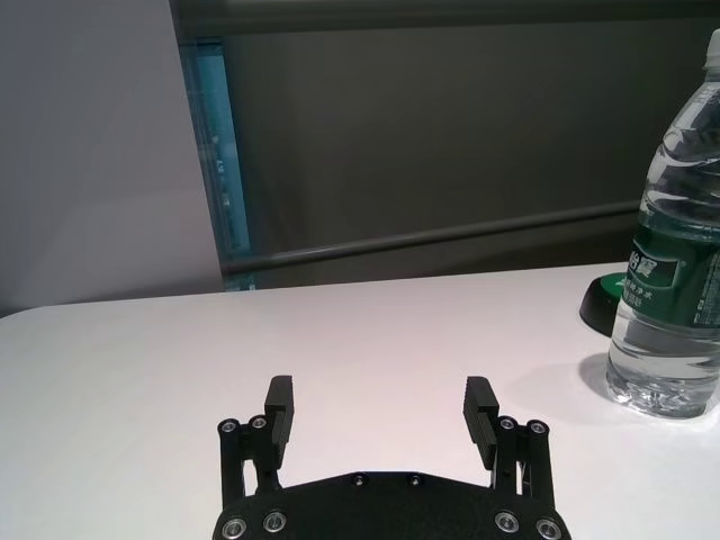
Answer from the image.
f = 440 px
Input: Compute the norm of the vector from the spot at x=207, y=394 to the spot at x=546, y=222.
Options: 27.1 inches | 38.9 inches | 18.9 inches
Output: 27.1 inches
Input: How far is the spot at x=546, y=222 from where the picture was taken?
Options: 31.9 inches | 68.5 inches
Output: 31.9 inches
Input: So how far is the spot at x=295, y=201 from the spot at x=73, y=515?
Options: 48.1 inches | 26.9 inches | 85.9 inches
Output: 26.9 inches
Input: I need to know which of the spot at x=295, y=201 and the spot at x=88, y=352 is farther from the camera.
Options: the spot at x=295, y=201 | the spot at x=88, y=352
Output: the spot at x=295, y=201
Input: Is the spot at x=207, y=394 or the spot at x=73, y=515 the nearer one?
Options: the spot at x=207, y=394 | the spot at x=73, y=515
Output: the spot at x=73, y=515
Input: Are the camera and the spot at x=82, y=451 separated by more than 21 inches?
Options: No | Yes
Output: No
